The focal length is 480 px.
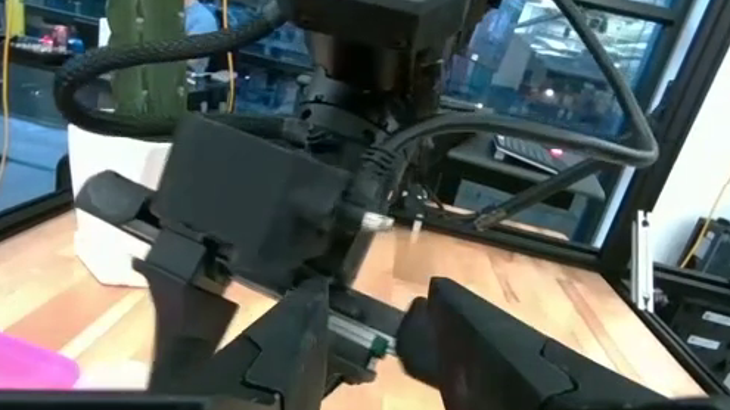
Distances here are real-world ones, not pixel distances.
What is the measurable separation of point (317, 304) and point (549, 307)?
0.577 meters

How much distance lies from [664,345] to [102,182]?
638mm

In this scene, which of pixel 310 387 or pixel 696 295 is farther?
pixel 696 295

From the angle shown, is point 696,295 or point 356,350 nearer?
point 356,350

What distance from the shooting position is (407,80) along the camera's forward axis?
7.17 inches

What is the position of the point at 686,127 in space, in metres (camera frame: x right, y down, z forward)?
(0.439, -0.105, 0.677)

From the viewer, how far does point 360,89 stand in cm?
18.7

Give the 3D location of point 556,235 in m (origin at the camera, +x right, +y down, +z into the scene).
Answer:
(0.349, 0.056, 0.891)

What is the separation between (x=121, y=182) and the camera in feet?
0.641

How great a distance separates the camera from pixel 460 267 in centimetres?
65.3

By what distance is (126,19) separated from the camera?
381 millimetres

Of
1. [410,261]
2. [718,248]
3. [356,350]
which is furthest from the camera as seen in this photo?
[718,248]

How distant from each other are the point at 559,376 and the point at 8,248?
510 mm

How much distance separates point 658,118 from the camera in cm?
68.8

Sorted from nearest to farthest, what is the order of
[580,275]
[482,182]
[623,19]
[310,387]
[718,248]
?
1. [310,387]
2. [580,275]
3. [482,182]
4. [718,248]
5. [623,19]

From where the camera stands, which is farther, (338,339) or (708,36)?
(708,36)

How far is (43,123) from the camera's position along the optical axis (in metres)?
3.562

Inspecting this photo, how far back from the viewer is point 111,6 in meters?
0.385

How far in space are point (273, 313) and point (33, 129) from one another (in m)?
4.383

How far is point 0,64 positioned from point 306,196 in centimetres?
249.2

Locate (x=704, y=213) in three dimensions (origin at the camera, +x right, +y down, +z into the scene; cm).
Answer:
(215.0, 5.5, 313.4)

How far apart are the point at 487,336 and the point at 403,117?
0.136 meters

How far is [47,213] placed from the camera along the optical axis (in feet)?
1.627
